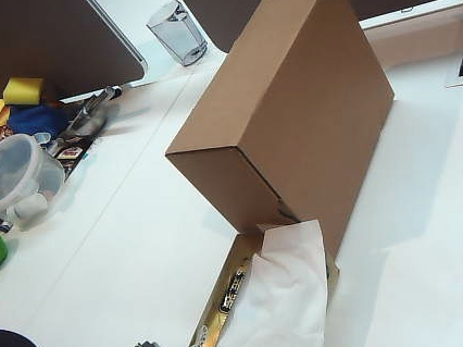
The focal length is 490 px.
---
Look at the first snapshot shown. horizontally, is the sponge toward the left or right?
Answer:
Left
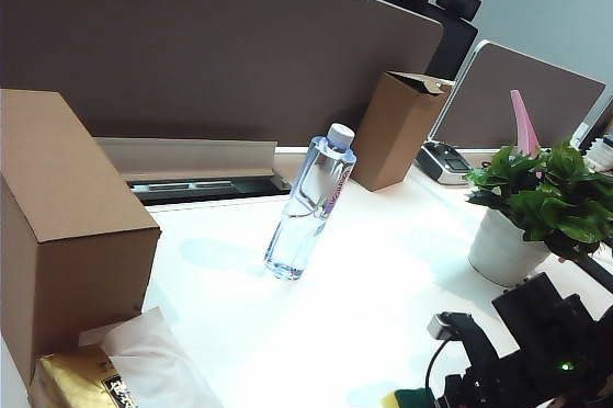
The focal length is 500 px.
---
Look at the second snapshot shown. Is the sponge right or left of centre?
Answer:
Right
